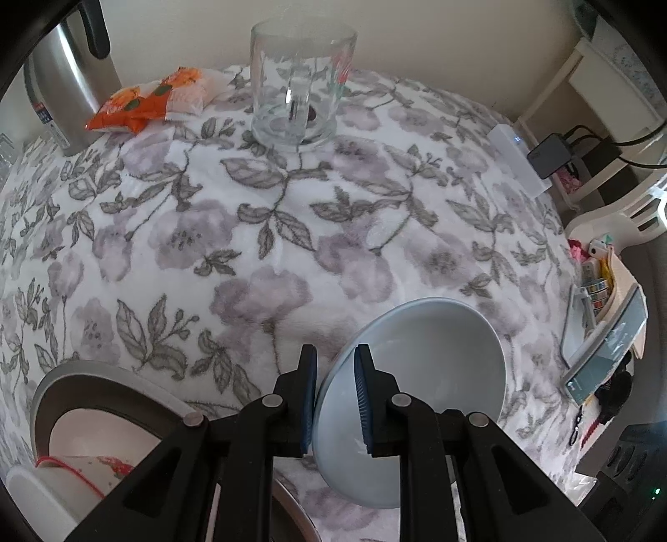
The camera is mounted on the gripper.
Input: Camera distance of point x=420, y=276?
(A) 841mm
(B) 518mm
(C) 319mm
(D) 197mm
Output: (D)
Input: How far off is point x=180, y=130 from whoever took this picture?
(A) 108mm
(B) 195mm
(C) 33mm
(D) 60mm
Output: (B)
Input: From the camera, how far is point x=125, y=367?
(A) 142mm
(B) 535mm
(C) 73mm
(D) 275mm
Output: (A)
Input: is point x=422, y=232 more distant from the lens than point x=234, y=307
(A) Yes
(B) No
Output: (A)
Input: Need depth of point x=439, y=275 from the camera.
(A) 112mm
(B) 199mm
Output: (B)
